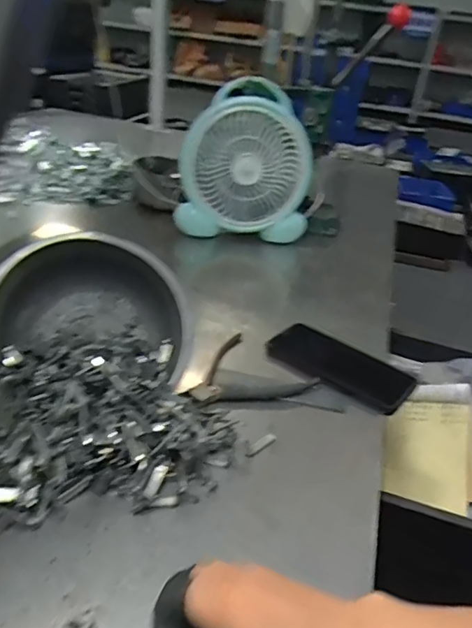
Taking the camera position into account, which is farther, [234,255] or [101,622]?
[234,255]

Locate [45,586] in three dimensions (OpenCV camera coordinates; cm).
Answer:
(-12.7, 18.1, 33.3)

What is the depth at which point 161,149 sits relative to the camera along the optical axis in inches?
60.43

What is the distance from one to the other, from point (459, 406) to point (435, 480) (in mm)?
111

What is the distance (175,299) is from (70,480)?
0.617ft

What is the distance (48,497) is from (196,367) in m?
0.26

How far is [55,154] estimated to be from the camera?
3.427 ft

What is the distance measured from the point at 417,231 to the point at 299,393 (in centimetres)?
240.6

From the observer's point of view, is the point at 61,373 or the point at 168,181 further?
the point at 168,181

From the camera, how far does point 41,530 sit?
366 millimetres

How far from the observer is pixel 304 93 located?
89.2 centimetres

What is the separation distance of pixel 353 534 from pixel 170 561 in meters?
0.14

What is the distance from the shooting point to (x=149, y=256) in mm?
488

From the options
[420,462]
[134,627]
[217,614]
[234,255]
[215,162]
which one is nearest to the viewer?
[217,614]

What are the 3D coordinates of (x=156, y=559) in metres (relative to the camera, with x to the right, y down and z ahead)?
(-0.056, 0.174, 0.355)

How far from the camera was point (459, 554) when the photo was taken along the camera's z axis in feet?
1.73

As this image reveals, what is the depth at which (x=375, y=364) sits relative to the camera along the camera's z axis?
1.874ft

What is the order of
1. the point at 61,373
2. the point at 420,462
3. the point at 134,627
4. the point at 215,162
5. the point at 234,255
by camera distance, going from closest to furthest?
1. the point at 134,627
2. the point at 61,373
3. the point at 420,462
4. the point at 215,162
5. the point at 234,255

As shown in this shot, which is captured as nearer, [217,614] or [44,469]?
[217,614]

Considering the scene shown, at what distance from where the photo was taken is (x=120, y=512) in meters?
0.38

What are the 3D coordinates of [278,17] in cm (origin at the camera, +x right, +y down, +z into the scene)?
(7.2, -49.8, 85.7)

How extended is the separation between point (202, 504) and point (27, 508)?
0.426 ft

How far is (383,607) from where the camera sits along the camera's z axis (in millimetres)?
277
